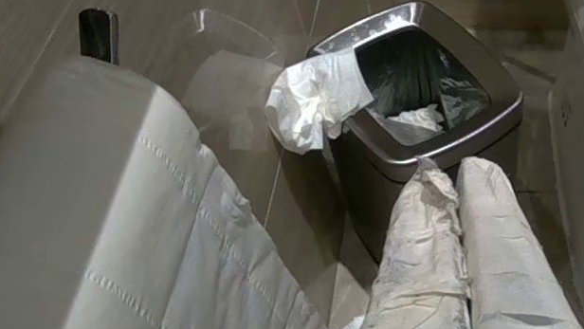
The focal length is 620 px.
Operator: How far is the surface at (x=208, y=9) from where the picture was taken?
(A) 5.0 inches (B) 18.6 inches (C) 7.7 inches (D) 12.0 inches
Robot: B
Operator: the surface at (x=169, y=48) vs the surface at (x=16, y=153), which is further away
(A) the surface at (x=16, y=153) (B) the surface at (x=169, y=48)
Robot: B
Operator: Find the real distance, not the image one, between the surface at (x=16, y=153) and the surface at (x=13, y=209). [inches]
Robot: 0.8 inches
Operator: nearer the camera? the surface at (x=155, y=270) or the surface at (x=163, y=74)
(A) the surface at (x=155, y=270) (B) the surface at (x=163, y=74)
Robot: A
